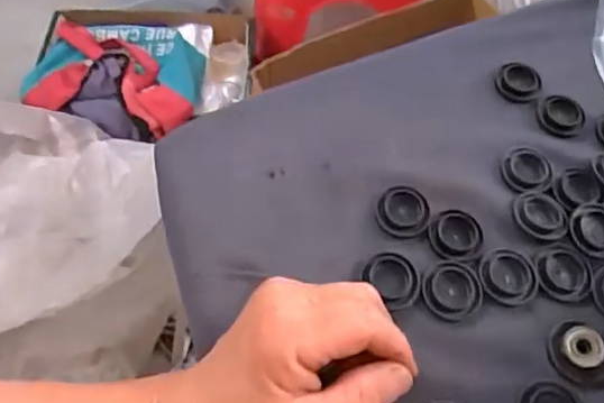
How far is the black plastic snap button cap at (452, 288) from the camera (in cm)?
36.7
